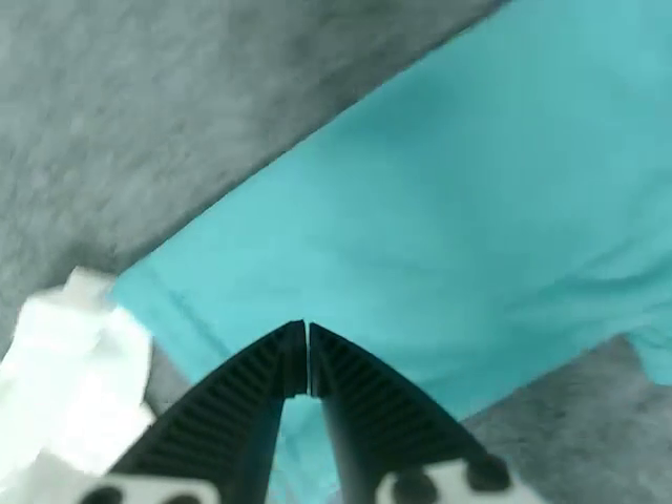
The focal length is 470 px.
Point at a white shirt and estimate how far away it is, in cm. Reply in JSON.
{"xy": [64, 368], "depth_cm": 20.7}
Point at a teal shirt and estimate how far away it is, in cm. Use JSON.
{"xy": [473, 190], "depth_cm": 21.0}
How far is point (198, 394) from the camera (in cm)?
9.9
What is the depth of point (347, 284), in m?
0.224
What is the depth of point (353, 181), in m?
0.213
